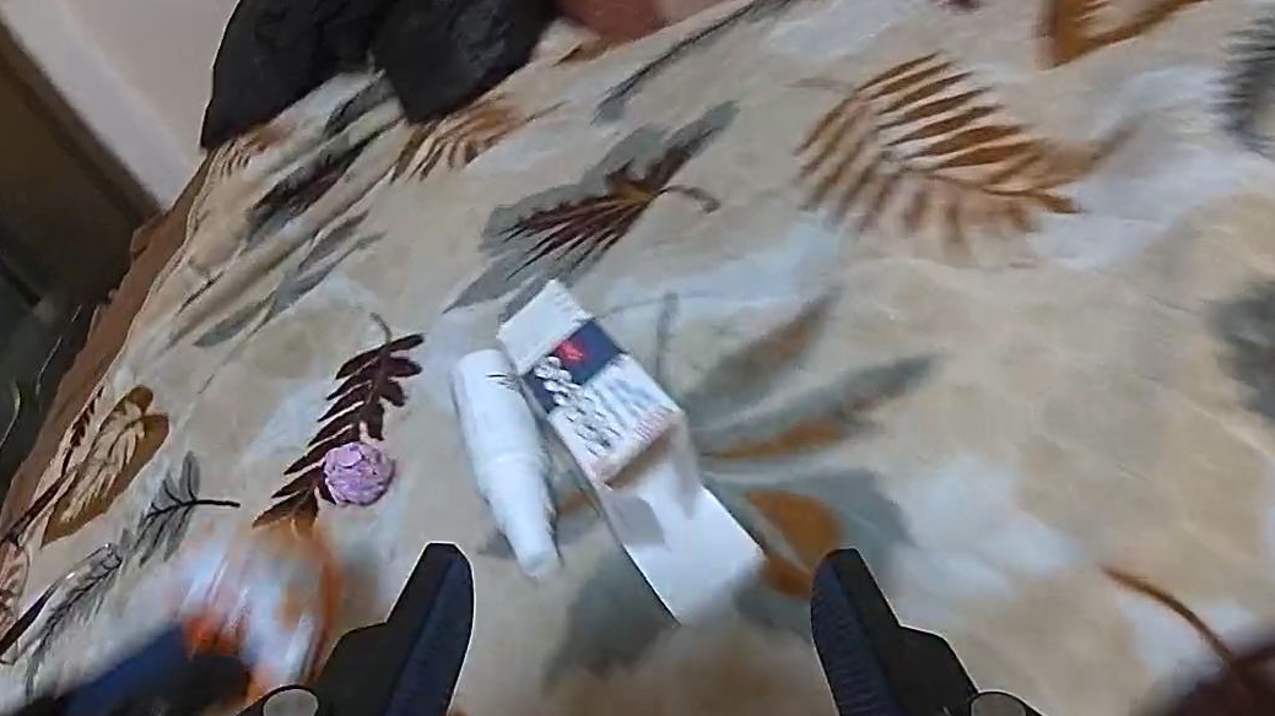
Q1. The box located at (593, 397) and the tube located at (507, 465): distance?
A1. ~2 inches

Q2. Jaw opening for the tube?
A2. ~1 inch

